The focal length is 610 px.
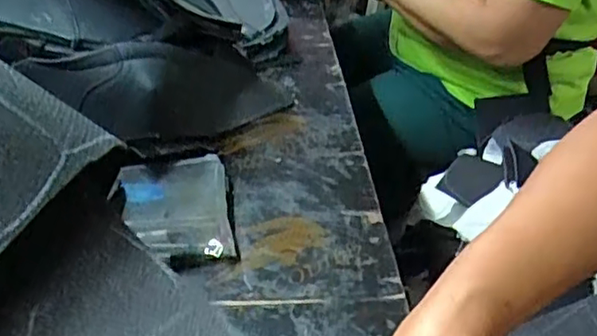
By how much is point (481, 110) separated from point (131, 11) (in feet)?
1.73

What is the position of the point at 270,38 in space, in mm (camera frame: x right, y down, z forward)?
(-34, -158, 746)

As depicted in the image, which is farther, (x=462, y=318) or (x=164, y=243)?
(x=164, y=243)

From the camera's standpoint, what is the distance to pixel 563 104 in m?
0.88

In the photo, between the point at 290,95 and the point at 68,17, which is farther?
the point at 290,95

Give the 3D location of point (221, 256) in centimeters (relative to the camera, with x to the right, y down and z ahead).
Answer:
(-6.0, 7.0, 48.1)

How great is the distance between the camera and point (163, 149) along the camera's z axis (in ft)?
1.82

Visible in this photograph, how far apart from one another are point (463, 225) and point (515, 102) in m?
0.26

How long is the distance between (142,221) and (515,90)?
61.1 centimetres

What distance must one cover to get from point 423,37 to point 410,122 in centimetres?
13.0

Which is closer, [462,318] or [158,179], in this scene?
[462,318]

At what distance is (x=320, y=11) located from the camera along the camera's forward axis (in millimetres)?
868

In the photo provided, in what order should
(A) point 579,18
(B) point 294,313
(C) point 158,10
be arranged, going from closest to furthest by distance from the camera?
1. (B) point 294,313
2. (C) point 158,10
3. (A) point 579,18

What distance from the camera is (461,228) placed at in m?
0.70

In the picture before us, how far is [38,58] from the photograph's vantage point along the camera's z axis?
1.729ft

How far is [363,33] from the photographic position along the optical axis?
43.71 inches

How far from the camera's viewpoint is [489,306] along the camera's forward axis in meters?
0.31

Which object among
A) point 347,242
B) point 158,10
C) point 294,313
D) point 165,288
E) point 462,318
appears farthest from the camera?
point 158,10

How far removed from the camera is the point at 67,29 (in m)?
0.54

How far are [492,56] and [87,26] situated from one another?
1.646 ft

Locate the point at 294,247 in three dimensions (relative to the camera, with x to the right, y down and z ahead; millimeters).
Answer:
(-3, 64, 495)

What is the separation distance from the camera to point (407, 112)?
36.73 inches

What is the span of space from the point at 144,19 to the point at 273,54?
0.648ft
